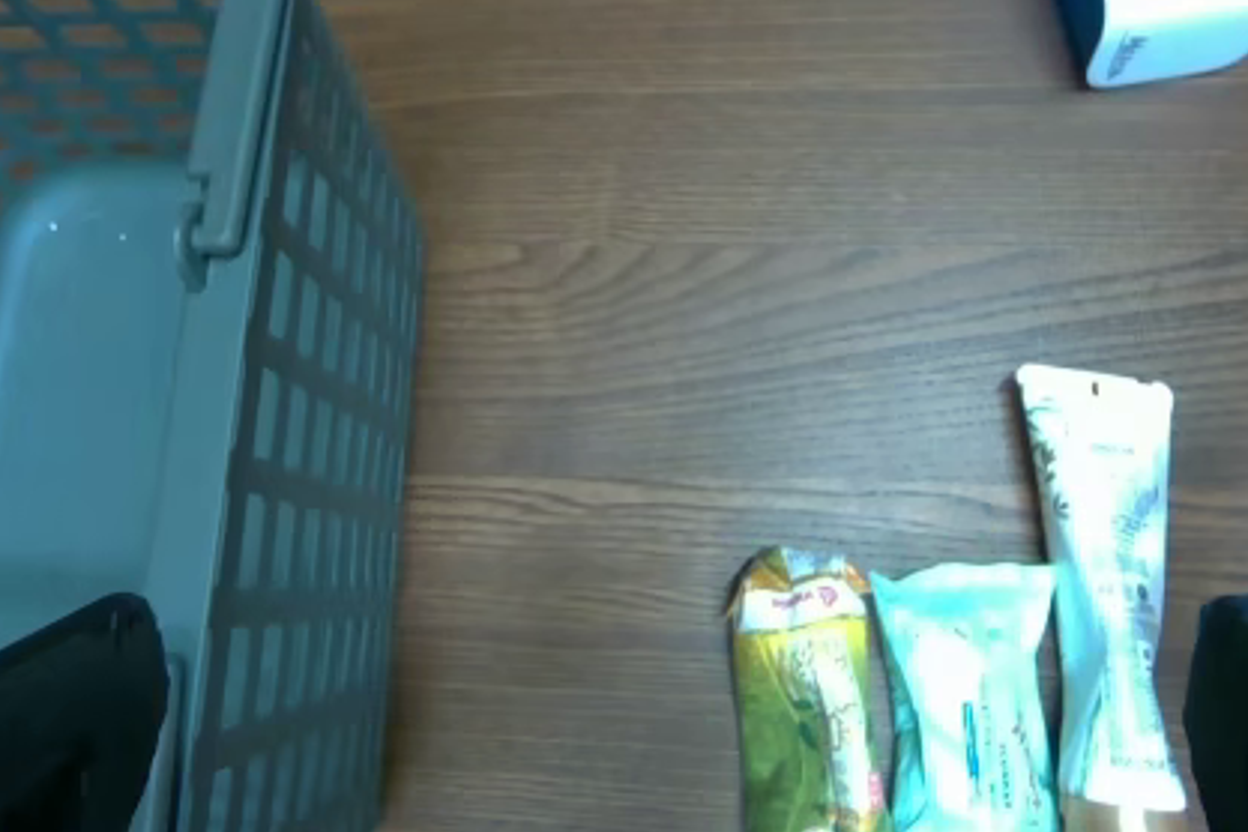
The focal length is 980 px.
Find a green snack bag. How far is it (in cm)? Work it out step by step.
Position in the image: (797, 606)
Edges: (739, 703), (867, 692)
Apparent size = √((867 - 739)² + (703 - 692)²) = 128 px
Actual size ≈ 5.6 cm
Depth = focal length × actual size / apparent size = 980 × 5.6 / 128 = 42.9 cm
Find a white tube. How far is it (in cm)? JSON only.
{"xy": [1096, 414], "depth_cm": 45.2}
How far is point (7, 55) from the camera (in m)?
0.42
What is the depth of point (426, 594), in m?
0.47
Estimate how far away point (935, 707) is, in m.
0.42
